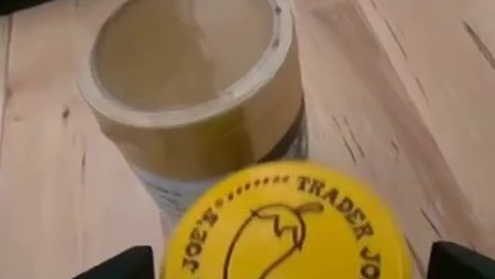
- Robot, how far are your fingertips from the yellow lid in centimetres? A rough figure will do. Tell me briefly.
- Around 2 cm to the yellow lid.
